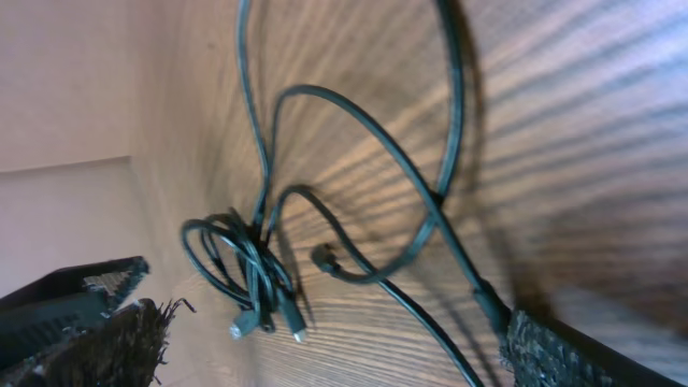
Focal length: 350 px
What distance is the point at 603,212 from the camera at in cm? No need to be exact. Roughly 9 cm
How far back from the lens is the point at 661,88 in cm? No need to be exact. Roughly 8 cm
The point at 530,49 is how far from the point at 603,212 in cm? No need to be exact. Roughly 5 cm
